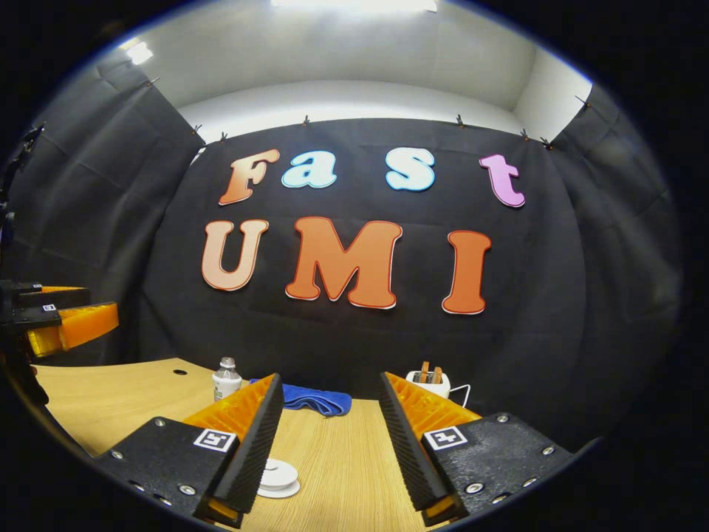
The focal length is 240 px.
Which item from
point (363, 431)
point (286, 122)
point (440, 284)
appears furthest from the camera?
point (286, 122)

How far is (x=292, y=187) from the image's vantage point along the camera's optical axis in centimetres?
91.2

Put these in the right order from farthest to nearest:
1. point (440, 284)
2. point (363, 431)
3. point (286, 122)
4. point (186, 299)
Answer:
point (286, 122) → point (186, 299) → point (440, 284) → point (363, 431)

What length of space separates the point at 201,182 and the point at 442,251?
1.24 m

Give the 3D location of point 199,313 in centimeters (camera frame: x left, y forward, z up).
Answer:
(61.1, 76.5, -21.3)

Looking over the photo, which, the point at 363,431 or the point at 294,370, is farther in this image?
the point at 294,370

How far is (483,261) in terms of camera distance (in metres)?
0.70

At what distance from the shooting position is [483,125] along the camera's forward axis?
1.07 m

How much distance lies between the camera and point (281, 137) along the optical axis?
41.66 inches

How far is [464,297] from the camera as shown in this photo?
68.2 centimetres

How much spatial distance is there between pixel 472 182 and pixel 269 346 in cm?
104.9

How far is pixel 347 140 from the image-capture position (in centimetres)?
99.7

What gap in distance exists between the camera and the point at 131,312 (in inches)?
27.61

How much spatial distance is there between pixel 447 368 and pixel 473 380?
0.12 m

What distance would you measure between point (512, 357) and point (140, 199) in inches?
69.87

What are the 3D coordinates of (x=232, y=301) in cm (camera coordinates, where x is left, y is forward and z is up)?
(44.7, 77.1, -14.6)

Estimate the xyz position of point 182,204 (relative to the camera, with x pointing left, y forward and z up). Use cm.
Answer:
(90.6, 96.6, 39.0)

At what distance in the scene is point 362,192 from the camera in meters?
0.86

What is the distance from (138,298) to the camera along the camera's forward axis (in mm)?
760

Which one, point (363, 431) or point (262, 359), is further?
point (262, 359)

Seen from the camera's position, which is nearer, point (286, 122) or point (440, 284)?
point (440, 284)

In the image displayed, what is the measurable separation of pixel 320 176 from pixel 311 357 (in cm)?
80.3

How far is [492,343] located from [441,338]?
18.9 centimetres
